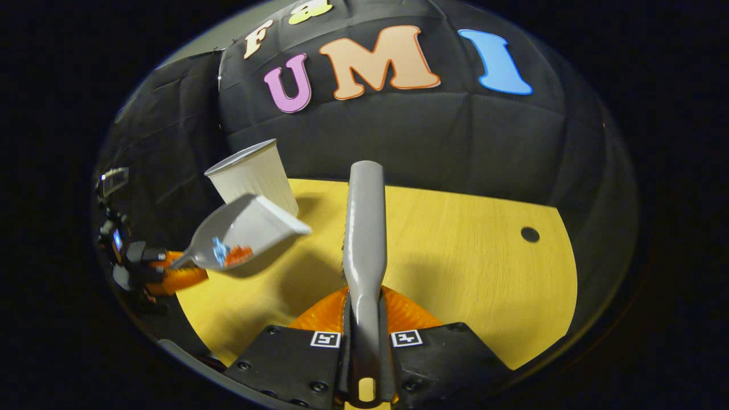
The depth of pixel (361, 333) is 86 millimeters.
The z-distance from the camera to pixel (361, 201) is 141 millimeters.
Pixel (450, 334) and pixel (368, 344) sit about 49 millimeters from each other.
The range from the camera to pixel (382, 243) is 126 millimeters.
Pixel (378, 215) sits 137 millimeters from the camera.
The z-distance from the camera to pixel (450, 334) is 59 millimeters.
